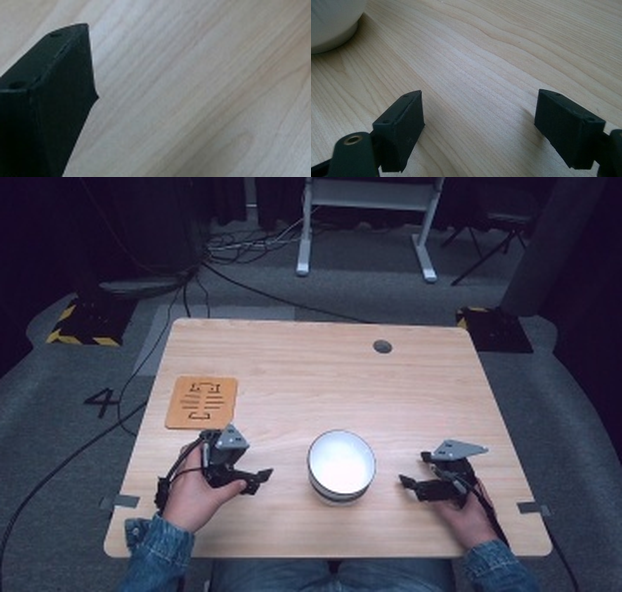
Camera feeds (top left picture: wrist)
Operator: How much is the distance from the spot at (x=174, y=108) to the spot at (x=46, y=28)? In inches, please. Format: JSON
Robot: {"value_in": 3.0}
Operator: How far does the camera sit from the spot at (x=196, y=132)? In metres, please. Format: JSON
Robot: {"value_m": 0.156}
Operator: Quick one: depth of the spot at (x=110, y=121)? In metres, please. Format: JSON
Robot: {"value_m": 0.159}
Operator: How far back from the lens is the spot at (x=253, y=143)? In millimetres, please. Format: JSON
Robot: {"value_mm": 154}
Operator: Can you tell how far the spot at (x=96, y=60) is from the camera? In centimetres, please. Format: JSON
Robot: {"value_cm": 16.9}
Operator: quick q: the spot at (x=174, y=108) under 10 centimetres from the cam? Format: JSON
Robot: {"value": false}
